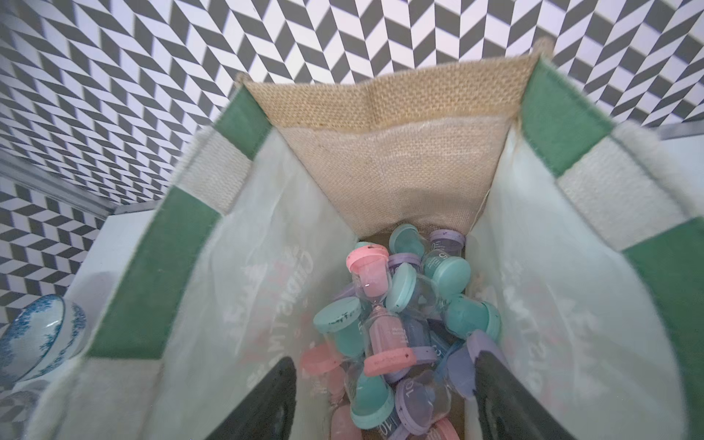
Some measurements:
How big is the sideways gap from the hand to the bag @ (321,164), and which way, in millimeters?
Left: 36 mm
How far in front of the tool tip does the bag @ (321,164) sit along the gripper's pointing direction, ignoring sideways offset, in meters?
0.139 m
